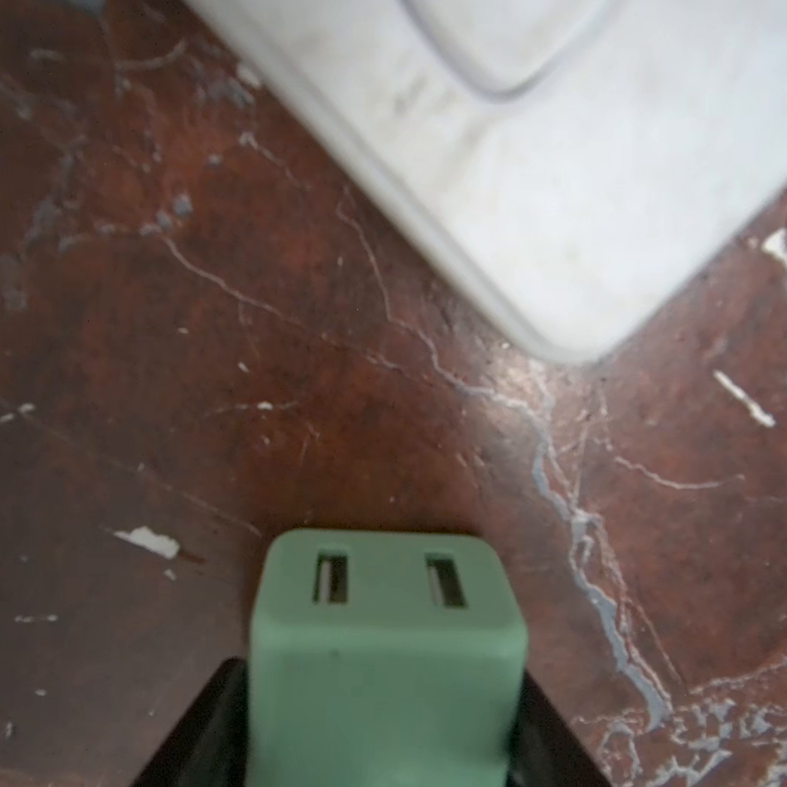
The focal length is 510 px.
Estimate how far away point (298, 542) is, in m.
0.088
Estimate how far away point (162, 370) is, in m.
0.081
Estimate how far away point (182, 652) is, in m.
0.101
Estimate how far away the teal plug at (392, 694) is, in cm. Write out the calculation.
Real size ≈ 4.0 cm
Edge pixels: (248, 690), (518, 698)
Apparent size = sqrt((518 - 248)^2 + (698 - 690)^2) = 270 px
Depth = focal length * real size / apparent size = 510 * 4.0 / 270 = 7.6 cm
